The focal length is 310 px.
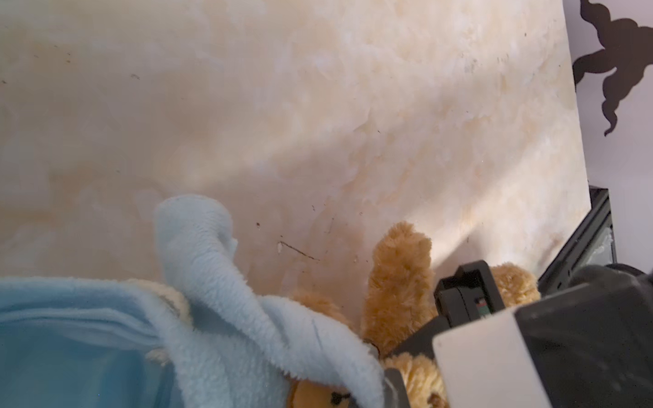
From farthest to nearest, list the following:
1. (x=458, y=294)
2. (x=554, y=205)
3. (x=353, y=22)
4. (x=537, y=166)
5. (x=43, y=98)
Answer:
1. (x=554, y=205)
2. (x=537, y=166)
3. (x=353, y=22)
4. (x=43, y=98)
5. (x=458, y=294)

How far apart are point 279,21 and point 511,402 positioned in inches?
9.30

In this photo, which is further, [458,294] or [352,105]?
[352,105]

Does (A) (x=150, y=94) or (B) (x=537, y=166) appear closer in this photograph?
(A) (x=150, y=94)

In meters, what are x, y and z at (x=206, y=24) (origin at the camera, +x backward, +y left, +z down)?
(-0.201, 0.069, -0.100)

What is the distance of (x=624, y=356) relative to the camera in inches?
1.98

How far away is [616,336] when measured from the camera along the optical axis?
0.171ft

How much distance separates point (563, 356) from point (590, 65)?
63.3 cm

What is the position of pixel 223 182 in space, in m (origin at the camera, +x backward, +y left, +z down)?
(-0.205, 0.062, -0.012)

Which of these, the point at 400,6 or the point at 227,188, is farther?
the point at 400,6

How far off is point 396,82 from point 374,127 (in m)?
0.047

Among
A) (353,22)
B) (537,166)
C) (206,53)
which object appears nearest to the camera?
(206,53)

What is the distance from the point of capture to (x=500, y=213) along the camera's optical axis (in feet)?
1.144

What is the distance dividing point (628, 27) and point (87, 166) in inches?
26.54

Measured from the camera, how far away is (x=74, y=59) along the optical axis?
17.5 cm

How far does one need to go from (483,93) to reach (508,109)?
53 millimetres

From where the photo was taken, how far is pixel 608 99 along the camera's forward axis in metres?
0.468

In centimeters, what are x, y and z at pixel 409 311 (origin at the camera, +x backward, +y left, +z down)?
(-18.8, -5.4, 6.4)

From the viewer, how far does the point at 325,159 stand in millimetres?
238

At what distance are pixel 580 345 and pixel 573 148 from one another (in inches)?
21.09

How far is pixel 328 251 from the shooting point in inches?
9.41

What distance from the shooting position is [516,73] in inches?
14.24

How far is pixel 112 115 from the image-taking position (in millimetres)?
181
